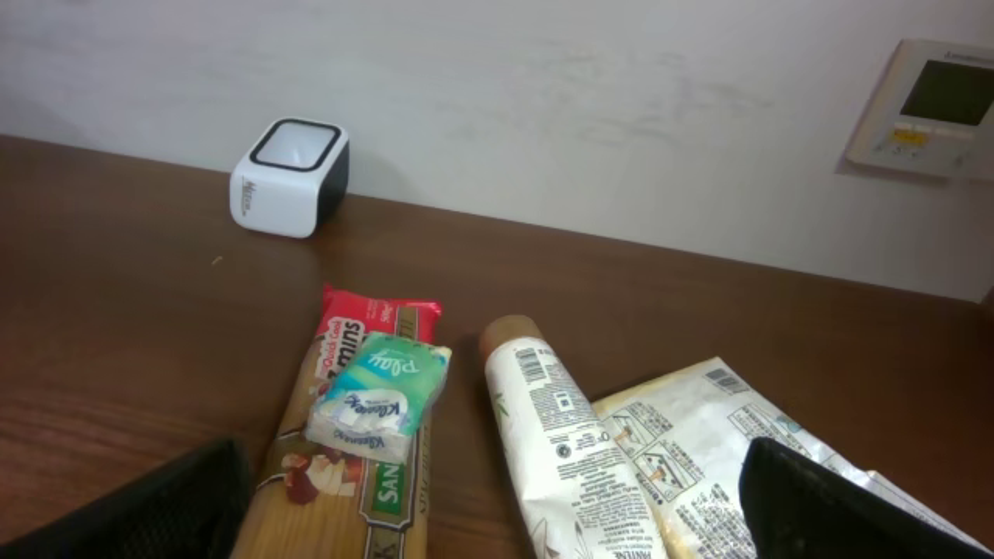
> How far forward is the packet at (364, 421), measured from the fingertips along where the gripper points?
Approximately 117 millimetres
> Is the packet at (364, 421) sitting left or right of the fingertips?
Left
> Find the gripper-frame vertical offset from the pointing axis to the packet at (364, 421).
Down by 91 millimetres
